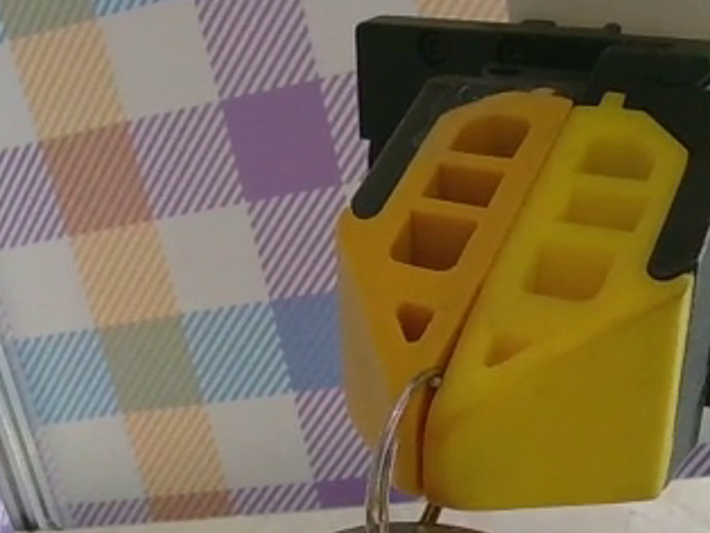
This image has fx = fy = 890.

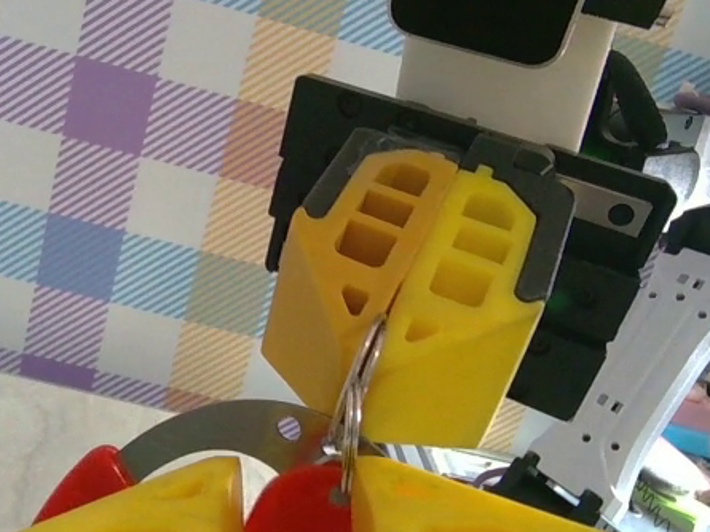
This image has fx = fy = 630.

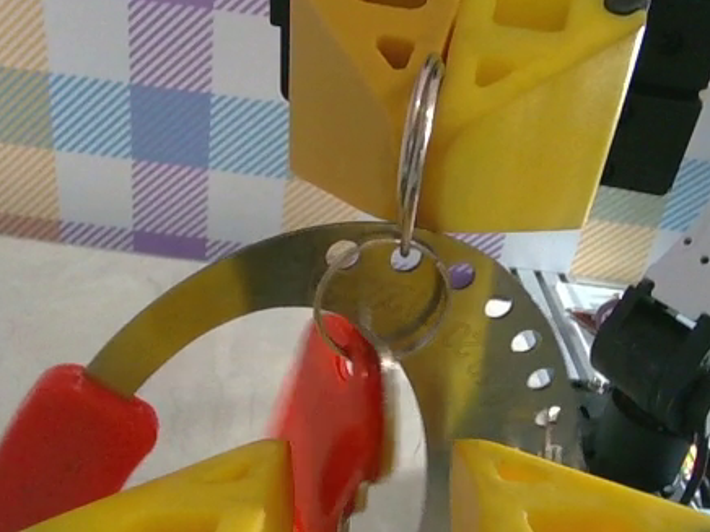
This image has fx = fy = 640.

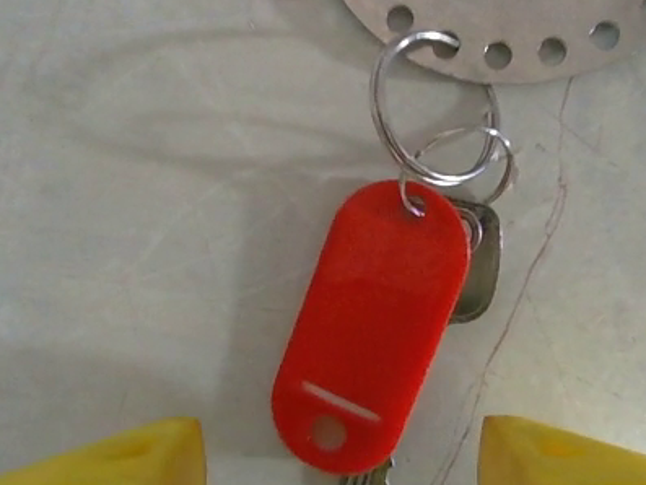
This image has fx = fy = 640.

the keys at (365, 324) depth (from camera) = 4 inches
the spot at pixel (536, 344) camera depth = 4 inches
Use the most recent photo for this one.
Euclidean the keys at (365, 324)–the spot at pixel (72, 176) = 2 inches
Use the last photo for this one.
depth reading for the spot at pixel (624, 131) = 4 inches
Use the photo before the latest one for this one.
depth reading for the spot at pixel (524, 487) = 3 inches
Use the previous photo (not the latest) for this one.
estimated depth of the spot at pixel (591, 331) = 26 inches
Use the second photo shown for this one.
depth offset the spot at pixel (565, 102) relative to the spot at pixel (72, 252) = -21 inches
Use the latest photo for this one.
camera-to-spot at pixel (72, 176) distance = 4 inches
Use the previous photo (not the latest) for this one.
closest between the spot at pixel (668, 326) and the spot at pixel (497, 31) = the spot at pixel (497, 31)
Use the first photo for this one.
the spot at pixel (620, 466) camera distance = 4 inches
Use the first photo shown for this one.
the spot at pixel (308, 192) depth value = 30 inches
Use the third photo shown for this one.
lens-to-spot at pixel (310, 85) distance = 4 inches
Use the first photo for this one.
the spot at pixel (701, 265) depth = 4 inches
